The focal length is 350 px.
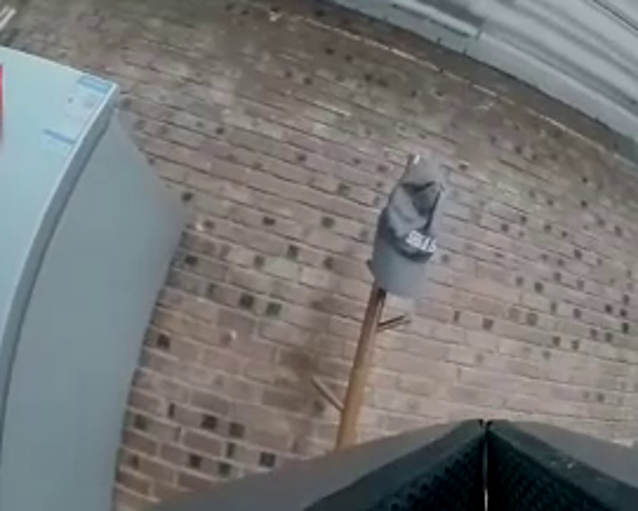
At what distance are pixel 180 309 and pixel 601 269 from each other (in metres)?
1.49

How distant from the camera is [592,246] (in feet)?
3.64

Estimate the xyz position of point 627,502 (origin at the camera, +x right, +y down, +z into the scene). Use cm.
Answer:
(5.4, 5.2, 4.3)

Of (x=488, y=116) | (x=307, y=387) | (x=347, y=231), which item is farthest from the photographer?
(x=488, y=116)

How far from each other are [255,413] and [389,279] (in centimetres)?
61.3

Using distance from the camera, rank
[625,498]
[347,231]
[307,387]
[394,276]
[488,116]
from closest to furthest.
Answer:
[625,498] < [394,276] < [307,387] < [347,231] < [488,116]

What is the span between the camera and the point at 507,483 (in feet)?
0.27

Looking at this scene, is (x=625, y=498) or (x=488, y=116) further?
(x=488, y=116)

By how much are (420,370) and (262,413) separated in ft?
1.54

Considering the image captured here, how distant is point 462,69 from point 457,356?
118.2 centimetres

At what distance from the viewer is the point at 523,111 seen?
1277 millimetres

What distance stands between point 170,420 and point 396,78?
137.2 centimetres

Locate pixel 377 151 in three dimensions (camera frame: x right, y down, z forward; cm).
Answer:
(18.8, -36.0, 121.8)

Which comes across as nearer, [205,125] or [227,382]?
[227,382]

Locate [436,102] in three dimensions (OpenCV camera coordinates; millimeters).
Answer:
(420, -607, 1280)

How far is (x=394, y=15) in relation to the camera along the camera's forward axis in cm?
137.6

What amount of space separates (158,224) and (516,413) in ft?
3.81

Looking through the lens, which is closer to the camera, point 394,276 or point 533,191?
point 394,276

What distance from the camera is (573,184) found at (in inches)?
46.55

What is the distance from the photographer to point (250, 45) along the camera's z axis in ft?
4.41

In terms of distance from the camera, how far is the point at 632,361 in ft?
3.21

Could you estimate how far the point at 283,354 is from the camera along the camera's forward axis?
41.68 inches

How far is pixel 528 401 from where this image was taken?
3.211 ft
